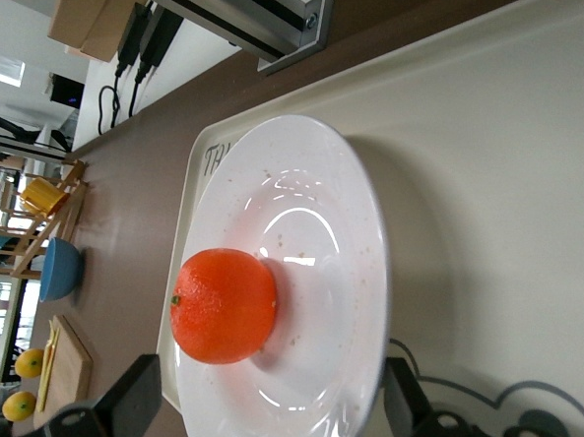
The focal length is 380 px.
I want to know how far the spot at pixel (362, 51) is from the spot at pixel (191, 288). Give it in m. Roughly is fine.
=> approximately 0.18 meters
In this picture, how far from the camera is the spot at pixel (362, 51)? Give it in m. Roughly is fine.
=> approximately 0.25 meters
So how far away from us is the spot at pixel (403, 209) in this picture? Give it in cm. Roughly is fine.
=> approximately 19 centimeters
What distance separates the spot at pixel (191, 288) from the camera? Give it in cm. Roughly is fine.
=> approximately 23 centimeters
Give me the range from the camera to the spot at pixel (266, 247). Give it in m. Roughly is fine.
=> approximately 0.27 meters
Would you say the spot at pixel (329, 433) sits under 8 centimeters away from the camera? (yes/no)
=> no
